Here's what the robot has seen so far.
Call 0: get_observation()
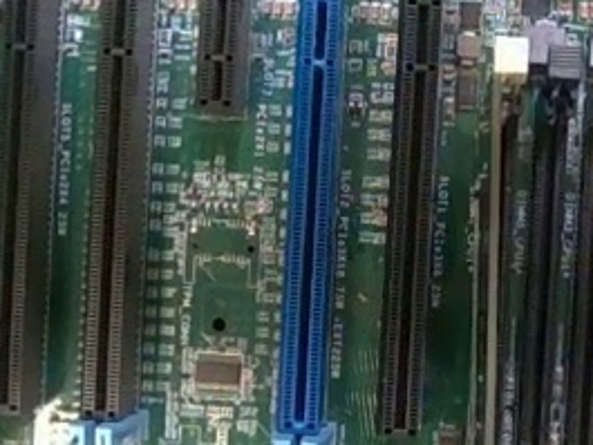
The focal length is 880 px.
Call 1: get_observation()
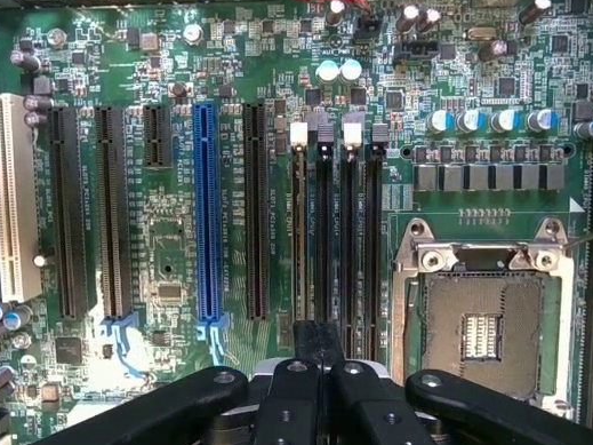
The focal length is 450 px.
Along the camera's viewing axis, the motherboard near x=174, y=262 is 19.3 cm out.
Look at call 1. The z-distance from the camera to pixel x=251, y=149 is 18.2 cm.
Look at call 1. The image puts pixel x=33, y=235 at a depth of 18.6 cm.
